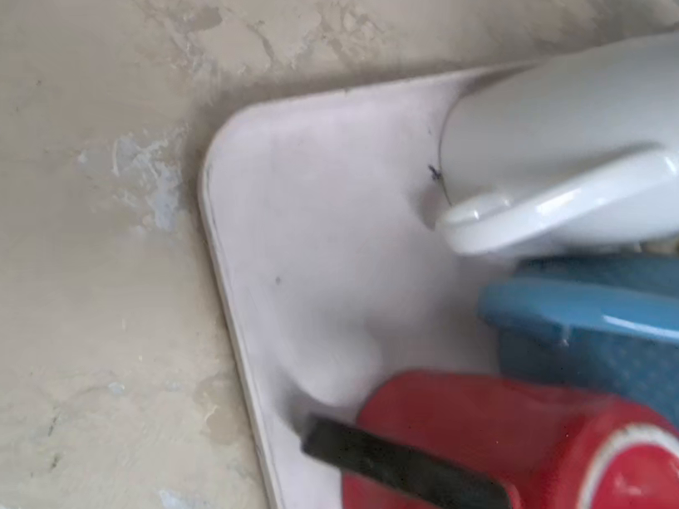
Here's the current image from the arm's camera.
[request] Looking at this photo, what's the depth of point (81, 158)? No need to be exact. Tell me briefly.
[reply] Maybe 18 centimeters.
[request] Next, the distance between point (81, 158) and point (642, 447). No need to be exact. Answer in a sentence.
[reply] They're about 19 centimeters apart.
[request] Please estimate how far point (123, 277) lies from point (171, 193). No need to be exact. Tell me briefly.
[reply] Straight line: 3 centimeters.
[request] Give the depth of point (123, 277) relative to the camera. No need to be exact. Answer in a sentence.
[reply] The depth is 19 centimeters.
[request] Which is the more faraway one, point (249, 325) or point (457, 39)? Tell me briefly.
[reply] Point (457, 39), by depth.
